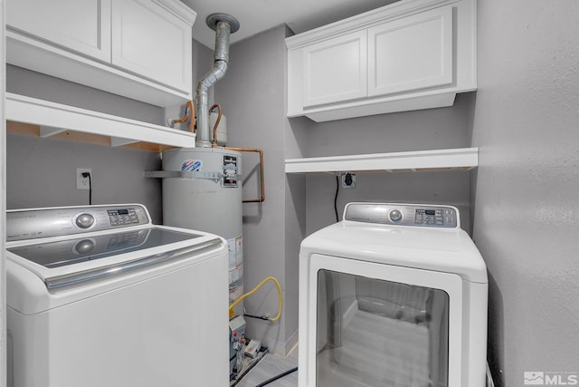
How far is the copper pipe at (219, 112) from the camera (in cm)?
208.2
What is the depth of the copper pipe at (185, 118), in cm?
188.2
